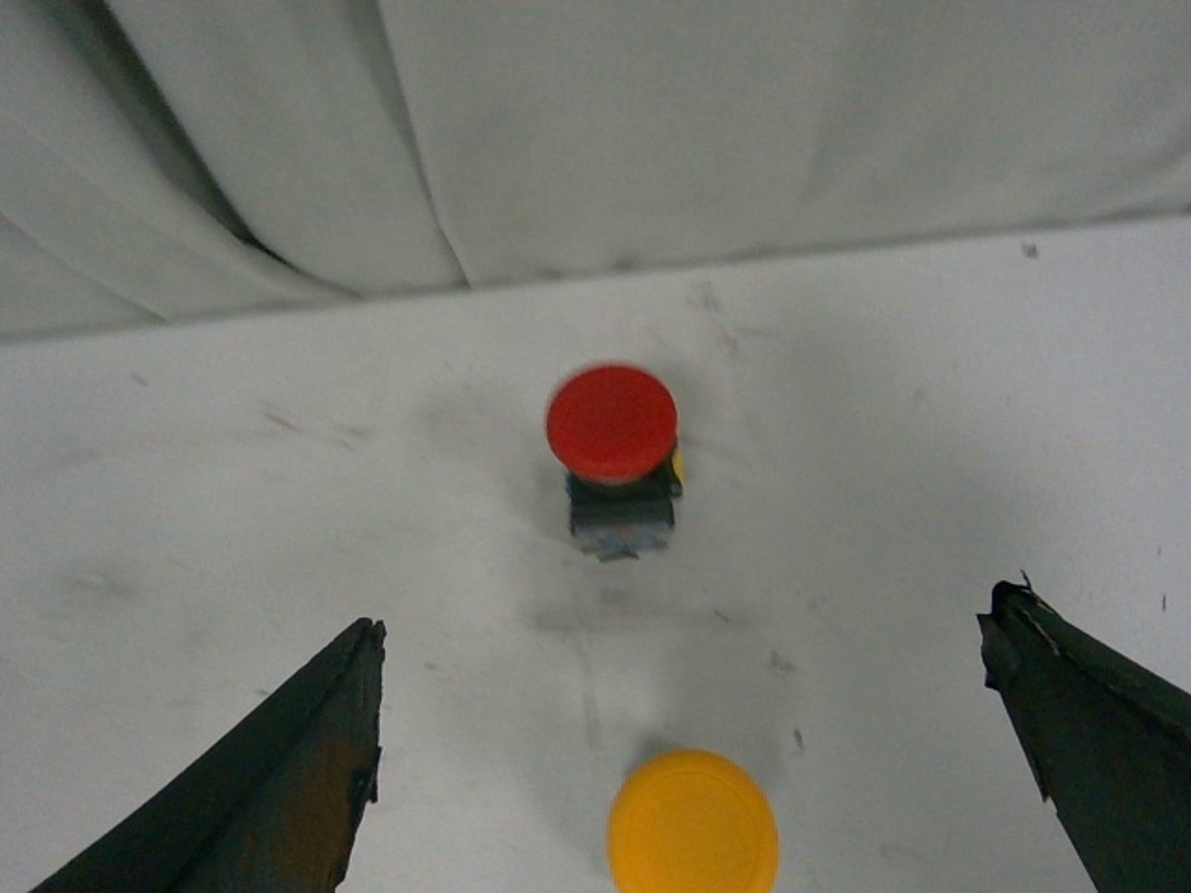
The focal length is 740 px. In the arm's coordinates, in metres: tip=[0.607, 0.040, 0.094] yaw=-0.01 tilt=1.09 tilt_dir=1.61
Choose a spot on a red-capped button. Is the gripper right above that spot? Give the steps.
Red-capped button: at (615, 417)
Spot straight below the gripper: (661, 748)
Offset right in the image ≈ -0.010 m
Offset up in the image ≈ 0.089 m
Image right, in the arm's axes = (cos(yaw), sin(yaw)) = (cos(-0.01), sin(-0.01)) = (1.000, -0.010)
Image up, in the arm's axes = (-sin(yaw), cos(yaw)) = (0.010, 1.000)
Move = offset right × image right + offset up × image up = -0.010 × (1.000, -0.010) + 0.089 × (0.010, 1.000) = (-0.009, 0.089) m
Goal = tip + move = (0.607, 0.040) + (-0.009, 0.089) = (0.598, 0.129) m
Distance to move = √((-0.009)² + 0.089²) = 0.089 m
Lined up (within 0.02 m)? 0.089 ≥ 0.02, so no
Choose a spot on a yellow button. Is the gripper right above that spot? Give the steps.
Yellow button: at (693, 828)
Spot straight below the gripper: (661, 748)
Offset right in the image ≈ 0.006 m
Offset up in the image ≈ -0.018 m
Image right, in the arm's axes = (cos(yaw), sin(yaw)) = (cos(-0.01), sin(-0.01)) = (1.000, -0.010)
Image up, in the arm's axes = (-sin(yaw), cos(yaw)) = (0.010, 1.000)
Move = offset right × image right + offset up × image up = 0.006 × (1.000, -0.010) + (-0.018) × (0.010, 1.000) = (0.006, -0.018) m
Goal = tip + move = (0.607, 0.040) + (0.006, -0.018) = (0.613, 0.022) m
Distance to move = √(0.006² + (-0.018)²) = 0.019 m
Lined up (within 0.02 m)? 0.019 < 0.02, so yes
